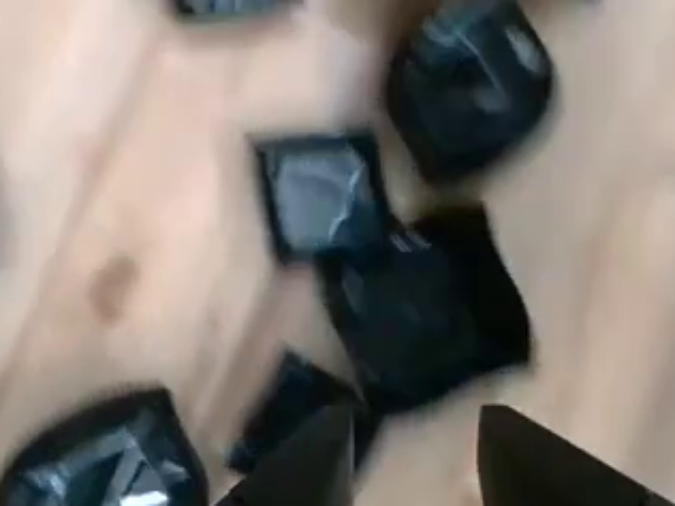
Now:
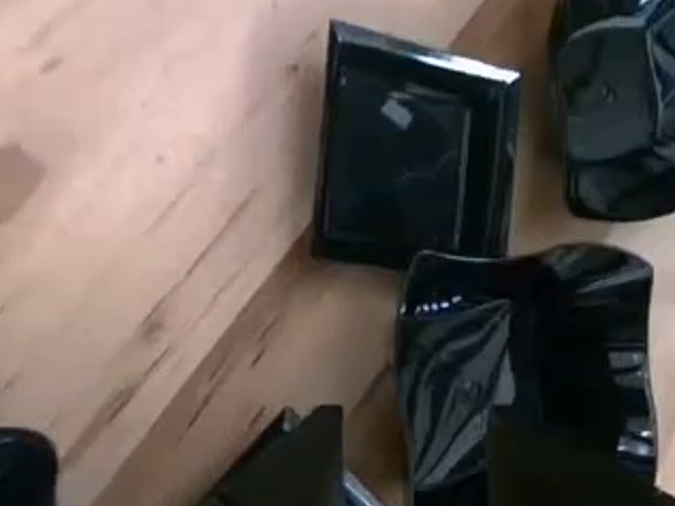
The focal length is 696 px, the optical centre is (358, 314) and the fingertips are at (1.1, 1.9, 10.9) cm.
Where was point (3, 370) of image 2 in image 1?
[145, 362]
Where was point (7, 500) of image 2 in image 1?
[154, 424]
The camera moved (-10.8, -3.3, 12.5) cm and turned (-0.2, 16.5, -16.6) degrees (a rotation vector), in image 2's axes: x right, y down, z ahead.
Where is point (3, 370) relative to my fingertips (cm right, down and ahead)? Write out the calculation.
In image 1: (145, 362)
Lens distortion: small
Without the rotation = (145, 362) rotated by (0.2, -16.5, 16.6) degrees = (-106, 262)
Disparity in x = -106 − 3 = -109 px
Pixels from centre = -106 − 358 = -464 px
Depth = (focal length × move right − pixels from centre × move ahead) ÷ disparity = (696 × (-10.8) − (-464) × 12.5) ÷ (-109) = (-7516.8 − (-5800)) ÷ (-109) = -1716.8 ÷ (-109) = 15.8 cm
Right of the camera = (x − centre x) × depth ÷ focal length = (3 − 358) × 15.8 ÷ 696 = -8.1 cm
Down from the camera = (y − centre y) × depth ÷ focal length = (370 − 314) × 15.8 ÷ 696 = 1.3 cm
From the fingertips = (right, down, depth) − fingertips = (-8.1, 1.3, 15.8) − (1.1, 1.9, 10.9) = (-9.2, -0.6, 4.9) cm
Between the fingers? no
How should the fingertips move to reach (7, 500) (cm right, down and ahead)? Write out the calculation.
In image 1: (154, 424)
Lens distortion: small
Without the rotation = (154, 424) rotated by (0.2, -16.5, 16.6) degrees = (-116, 334)
Disparity in y = 334 − 500 = -166 px
Pixels from centre = 334 − 314 = 20 px
Depth = (focal length × move down − pixels from centre × move ahead) ÷ disparity = (696 × (-3.3) − 20 × 12.5) ÷ (-166) = (-2296.8 − 250) ÷ (-166) = -2546.8 ÷ (-166) = 15.3 cm
Right of the camera ≈ -7.8 cm
Down from the camera ≈ 4.2 cm
From the fingertips = (right, down, depth) − fingertips = (-7.8, 4.2, 15.3) − (1.1, 1.9, 10.9) = (-8.9, 2.3, 4.4) cm
Between the fingers? no
